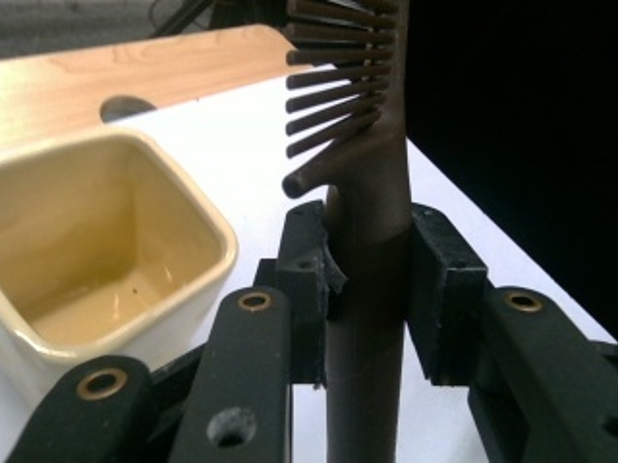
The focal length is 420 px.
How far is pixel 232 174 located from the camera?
34.1 cm

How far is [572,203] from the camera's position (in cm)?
91.6

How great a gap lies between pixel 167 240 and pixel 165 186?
0.112ft

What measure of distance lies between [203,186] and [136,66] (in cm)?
16.1

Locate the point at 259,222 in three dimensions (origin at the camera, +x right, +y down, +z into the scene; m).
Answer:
(-0.038, -0.007, 0.325)

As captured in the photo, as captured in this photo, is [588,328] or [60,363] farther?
[588,328]

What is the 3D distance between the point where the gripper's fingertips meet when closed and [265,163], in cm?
26.4

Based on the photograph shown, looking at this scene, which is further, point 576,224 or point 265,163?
point 576,224

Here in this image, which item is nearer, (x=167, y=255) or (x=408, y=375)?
(x=167, y=255)

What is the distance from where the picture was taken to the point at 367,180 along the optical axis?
0.086 metres

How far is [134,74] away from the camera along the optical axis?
15.26 inches

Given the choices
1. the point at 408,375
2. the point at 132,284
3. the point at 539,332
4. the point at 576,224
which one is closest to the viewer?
the point at 539,332

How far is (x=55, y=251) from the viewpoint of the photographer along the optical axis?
0.689 ft

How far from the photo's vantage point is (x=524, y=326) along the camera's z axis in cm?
6.5

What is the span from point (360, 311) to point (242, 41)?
18.66 inches

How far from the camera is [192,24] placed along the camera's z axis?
153.3cm

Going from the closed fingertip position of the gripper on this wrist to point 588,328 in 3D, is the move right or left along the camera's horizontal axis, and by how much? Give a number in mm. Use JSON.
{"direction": "right", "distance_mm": 268}

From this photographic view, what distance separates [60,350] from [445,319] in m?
0.111

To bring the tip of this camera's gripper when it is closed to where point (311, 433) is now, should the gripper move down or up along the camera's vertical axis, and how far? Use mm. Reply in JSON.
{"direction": "down", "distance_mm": 119}

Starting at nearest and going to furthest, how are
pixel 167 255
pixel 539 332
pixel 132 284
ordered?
pixel 539 332, pixel 167 255, pixel 132 284

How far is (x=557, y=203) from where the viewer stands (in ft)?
3.091

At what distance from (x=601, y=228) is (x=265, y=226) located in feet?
2.856

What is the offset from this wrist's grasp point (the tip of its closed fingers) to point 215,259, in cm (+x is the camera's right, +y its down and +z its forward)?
(-5.2, 1.0, 6.9)

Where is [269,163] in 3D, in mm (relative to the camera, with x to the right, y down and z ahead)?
(-34, -60, 366)

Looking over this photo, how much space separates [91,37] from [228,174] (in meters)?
1.293

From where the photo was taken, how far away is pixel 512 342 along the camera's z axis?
0.206 ft

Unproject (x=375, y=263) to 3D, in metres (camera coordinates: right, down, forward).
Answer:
(0.015, 0.007, 0.091)
